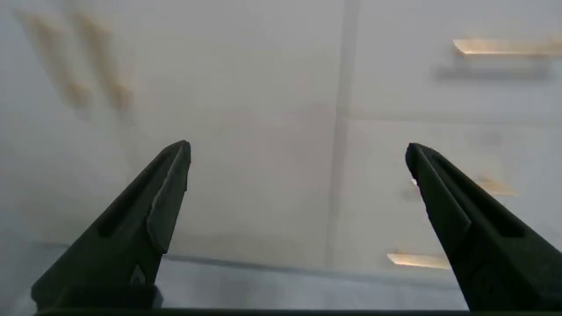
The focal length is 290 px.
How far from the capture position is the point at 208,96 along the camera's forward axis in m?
0.398

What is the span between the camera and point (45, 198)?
0.600 meters

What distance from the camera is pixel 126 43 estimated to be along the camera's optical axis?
0.365 meters

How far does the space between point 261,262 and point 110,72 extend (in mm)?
486

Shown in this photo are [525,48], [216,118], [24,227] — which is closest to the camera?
[525,48]

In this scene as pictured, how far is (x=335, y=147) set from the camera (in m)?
0.424

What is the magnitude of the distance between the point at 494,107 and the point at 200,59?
0.371 meters

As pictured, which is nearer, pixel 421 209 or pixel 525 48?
pixel 525 48

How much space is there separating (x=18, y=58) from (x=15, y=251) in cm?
63.4

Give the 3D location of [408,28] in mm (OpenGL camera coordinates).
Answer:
(140, 139, -310)

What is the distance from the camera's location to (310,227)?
55.0 centimetres

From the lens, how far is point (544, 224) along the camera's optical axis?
0.462 metres

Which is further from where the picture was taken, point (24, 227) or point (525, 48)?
point (24, 227)

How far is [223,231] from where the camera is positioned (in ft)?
1.964

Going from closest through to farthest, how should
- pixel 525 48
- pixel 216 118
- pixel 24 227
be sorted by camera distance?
pixel 525 48 < pixel 216 118 < pixel 24 227

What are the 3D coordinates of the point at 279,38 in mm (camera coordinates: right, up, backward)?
(0, 139, -335)

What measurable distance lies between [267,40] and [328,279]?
59.7cm

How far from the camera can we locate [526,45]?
0.997ft

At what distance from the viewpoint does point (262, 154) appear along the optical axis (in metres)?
0.450

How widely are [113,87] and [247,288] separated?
1.832 ft

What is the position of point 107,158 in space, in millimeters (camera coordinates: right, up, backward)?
(-299, -3, -497)

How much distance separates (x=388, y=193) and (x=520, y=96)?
0.699ft
